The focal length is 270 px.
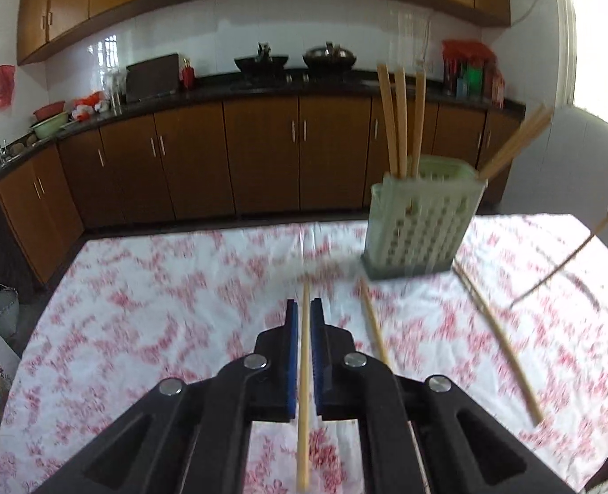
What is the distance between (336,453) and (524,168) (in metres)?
2.037

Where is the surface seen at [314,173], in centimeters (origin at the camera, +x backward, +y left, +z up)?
(-144.7, -5.4, 39.9)

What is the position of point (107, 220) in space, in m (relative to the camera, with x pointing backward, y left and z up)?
(-1.440, 1.278, 0.168)

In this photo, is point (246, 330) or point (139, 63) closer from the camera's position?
point (246, 330)

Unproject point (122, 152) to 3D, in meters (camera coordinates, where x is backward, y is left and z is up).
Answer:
(-1.206, 1.008, 0.516)

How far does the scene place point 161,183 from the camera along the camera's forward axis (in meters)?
1.359

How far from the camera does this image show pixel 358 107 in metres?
1.242

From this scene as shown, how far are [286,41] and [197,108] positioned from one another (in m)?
0.824

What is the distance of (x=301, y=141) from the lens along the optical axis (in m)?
1.329

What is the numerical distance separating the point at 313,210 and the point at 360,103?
667 mm

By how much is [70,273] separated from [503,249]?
0.738 metres

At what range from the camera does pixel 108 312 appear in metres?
0.278

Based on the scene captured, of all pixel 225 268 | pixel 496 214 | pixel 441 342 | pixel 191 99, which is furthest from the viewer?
pixel 496 214

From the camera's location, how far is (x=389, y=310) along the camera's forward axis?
11.70 inches

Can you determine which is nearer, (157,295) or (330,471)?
(330,471)

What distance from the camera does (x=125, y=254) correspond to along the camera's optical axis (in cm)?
37.1

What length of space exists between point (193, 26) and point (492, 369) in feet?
6.951

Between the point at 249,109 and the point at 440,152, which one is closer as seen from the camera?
the point at 249,109

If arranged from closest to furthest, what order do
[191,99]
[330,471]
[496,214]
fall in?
[330,471] → [191,99] → [496,214]

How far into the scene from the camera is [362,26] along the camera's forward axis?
54.24 inches

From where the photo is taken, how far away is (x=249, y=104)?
1.180 meters

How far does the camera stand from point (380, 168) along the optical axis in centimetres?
146.7

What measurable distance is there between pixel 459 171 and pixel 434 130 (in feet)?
4.279
